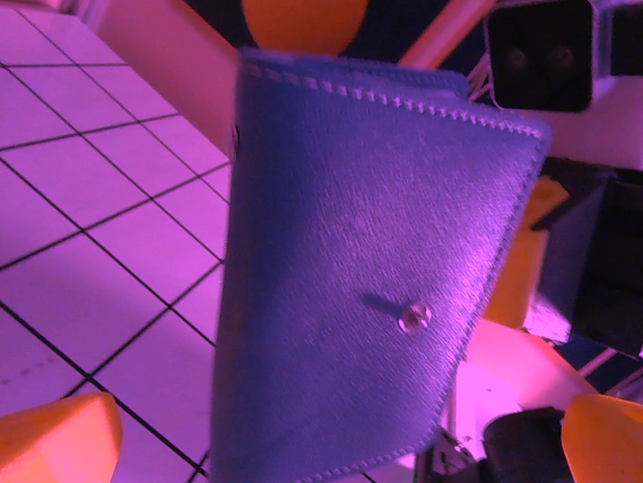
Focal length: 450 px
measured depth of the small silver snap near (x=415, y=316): 11 cm.
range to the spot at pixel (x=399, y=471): 45 cm.
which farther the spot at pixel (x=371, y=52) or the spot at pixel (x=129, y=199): The spot at pixel (x=371, y=52).
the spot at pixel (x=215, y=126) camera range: 70 cm.
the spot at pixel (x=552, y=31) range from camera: 16 cm.
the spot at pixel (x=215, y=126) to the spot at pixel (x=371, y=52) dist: 26 cm.
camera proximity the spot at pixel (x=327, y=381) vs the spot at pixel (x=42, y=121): The spot at pixel (x=327, y=381).
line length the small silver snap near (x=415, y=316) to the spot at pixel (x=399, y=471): 41 cm.
